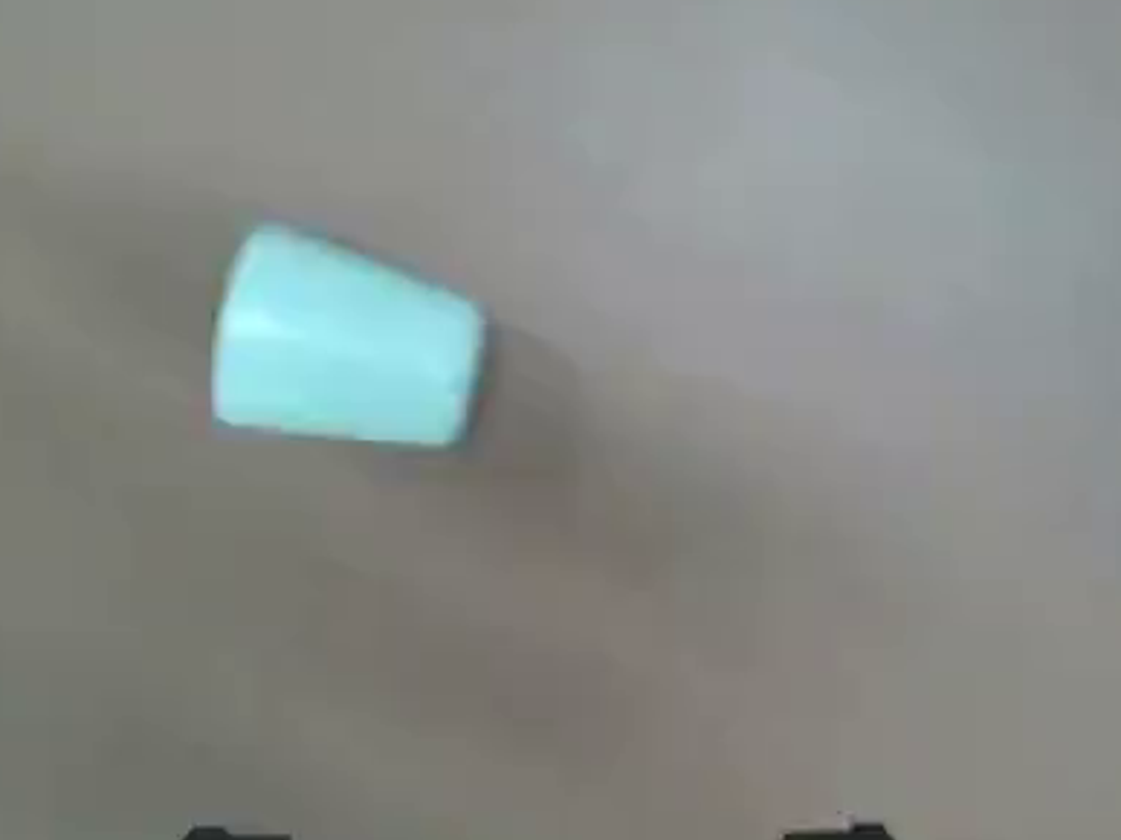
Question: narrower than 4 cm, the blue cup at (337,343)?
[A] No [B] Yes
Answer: [A] No

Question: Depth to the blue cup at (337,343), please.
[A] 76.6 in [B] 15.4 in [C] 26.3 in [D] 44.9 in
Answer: [B] 15.4 in

